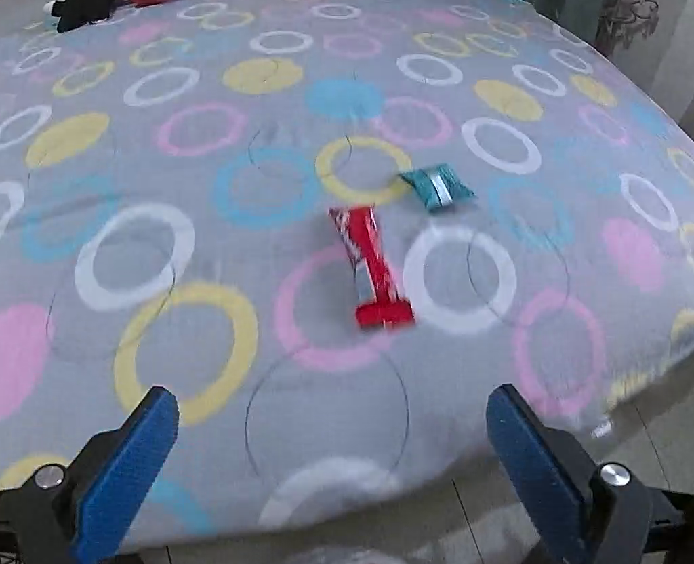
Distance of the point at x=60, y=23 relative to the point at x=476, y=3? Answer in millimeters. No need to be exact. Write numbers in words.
one thousand twelve millimetres
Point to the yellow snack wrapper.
not in view
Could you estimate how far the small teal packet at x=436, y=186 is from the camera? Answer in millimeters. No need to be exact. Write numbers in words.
three hundred seventy millimetres
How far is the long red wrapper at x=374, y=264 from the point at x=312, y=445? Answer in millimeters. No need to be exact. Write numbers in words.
one hundred thirty-two millimetres
